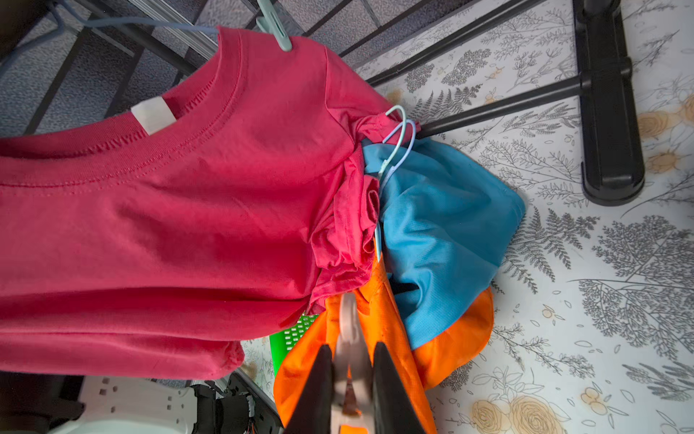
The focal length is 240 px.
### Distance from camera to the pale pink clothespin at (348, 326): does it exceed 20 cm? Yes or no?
no

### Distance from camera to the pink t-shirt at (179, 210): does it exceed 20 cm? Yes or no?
yes

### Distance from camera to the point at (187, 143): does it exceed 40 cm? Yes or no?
no

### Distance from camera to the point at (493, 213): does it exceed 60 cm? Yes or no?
no

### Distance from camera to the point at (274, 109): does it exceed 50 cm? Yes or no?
no

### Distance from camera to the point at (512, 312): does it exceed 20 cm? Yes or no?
yes

